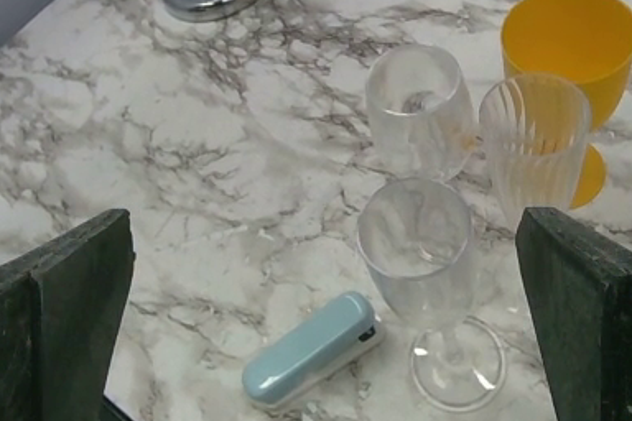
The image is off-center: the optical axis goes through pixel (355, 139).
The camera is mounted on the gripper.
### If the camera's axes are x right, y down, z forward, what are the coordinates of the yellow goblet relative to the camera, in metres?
(0.146, -0.071, 0.433)

